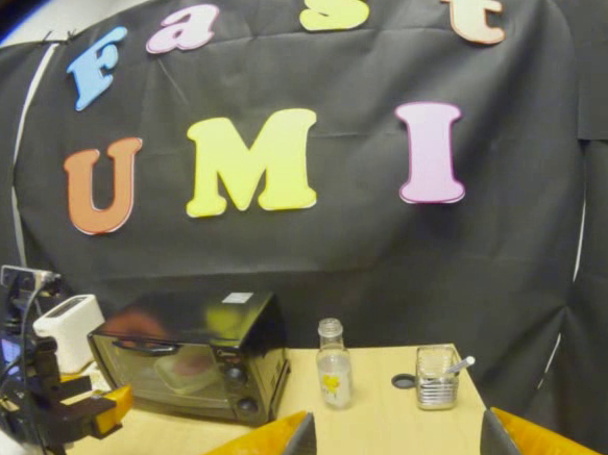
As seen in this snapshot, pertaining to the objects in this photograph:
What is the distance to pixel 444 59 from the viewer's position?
768 millimetres

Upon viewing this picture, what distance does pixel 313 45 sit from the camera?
82.5 centimetres

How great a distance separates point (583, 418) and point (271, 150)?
3.955ft

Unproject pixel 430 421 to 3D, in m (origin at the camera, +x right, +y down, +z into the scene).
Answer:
(0.197, 0.366, 0.441)

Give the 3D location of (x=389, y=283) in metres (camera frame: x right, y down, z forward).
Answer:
(0.219, 0.163, 0.828)

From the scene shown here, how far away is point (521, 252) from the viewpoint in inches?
29.84

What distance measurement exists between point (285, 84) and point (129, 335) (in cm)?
75.9

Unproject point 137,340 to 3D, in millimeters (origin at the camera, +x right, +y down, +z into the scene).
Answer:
(-306, 199, 504)

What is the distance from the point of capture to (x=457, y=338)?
0.81m

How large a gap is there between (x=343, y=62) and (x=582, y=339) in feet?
3.62

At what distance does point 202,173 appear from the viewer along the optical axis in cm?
87.6

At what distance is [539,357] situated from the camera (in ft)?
2.50

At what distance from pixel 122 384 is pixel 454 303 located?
0.84 meters

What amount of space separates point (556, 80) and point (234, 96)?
920 millimetres

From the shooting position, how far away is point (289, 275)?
34.25 inches

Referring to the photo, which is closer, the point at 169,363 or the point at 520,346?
the point at 169,363

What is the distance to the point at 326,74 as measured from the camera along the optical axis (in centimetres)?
82.7

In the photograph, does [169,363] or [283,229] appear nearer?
[169,363]

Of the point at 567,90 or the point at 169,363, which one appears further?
the point at 567,90

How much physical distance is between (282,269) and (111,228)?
1.850 feet

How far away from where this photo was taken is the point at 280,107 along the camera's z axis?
2.788 ft
